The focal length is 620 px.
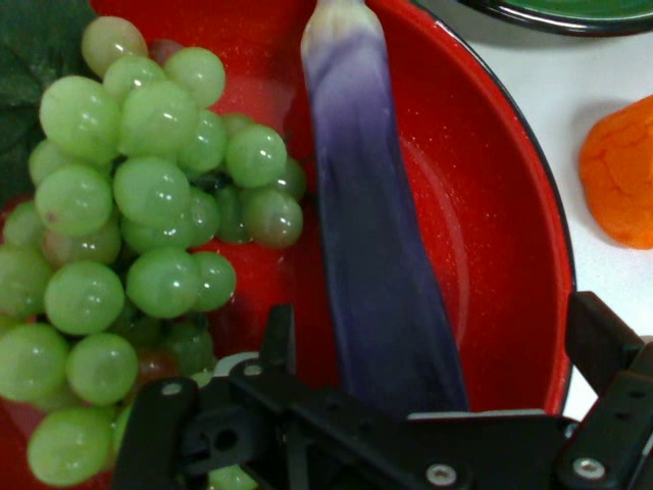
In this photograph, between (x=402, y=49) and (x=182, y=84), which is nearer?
(x=182, y=84)

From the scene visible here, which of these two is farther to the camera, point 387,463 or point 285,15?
point 285,15

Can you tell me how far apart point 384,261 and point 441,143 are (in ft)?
0.232

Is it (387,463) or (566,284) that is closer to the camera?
(387,463)

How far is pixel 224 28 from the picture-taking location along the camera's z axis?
0.765 ft

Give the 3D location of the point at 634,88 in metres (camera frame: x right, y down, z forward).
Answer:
(0.134, -0.068, 0.271)

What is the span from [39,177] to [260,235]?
0.070m

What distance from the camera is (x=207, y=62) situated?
19.3cm

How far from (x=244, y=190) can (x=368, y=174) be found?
0.043 metres

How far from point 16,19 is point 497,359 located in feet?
0.663

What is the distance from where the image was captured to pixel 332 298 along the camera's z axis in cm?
19.8

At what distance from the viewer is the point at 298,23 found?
0.231 metres

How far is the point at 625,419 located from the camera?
106 mm

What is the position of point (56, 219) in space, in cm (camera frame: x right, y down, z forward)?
(-7.0, -0.6, 16.0)

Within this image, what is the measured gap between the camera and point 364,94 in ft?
0.662

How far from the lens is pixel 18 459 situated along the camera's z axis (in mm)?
206

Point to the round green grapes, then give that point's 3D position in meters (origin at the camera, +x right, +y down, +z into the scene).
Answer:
[152,193], at (-0.046, -0.013, 0.163)

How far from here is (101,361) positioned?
16.5 cm
